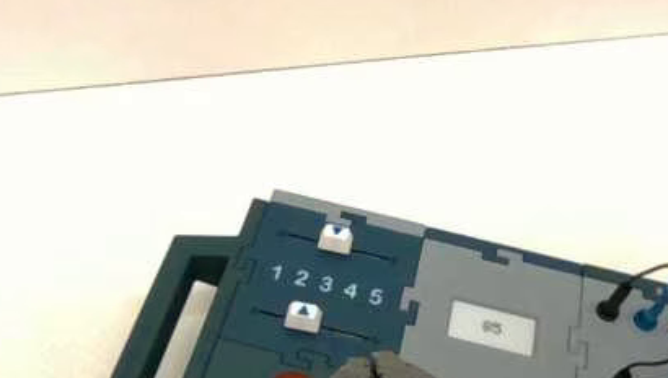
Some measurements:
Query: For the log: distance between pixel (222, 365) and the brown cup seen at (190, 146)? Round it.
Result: Not in frame.
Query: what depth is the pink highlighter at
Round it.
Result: Not in view.
